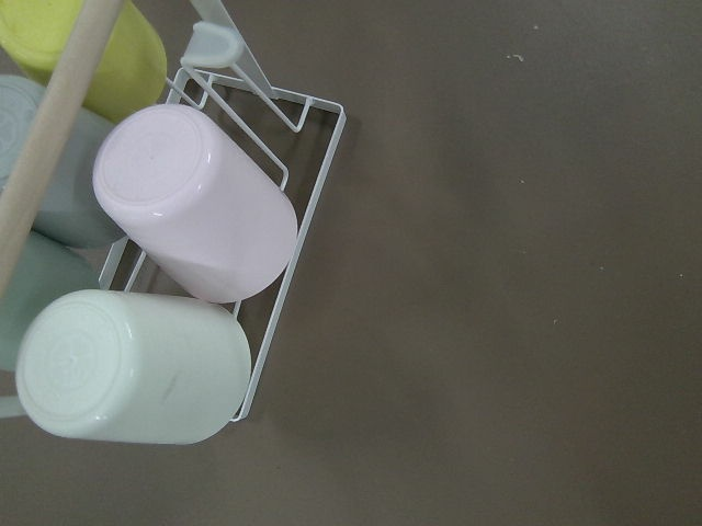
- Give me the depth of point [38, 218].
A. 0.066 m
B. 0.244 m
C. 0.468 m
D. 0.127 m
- B
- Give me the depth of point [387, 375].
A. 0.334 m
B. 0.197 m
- A
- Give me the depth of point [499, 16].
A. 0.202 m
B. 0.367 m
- B
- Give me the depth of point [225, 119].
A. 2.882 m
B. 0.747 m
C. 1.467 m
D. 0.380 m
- D
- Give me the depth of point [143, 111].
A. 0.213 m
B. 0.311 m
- A
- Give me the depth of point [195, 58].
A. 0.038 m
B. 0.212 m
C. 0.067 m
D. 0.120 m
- B
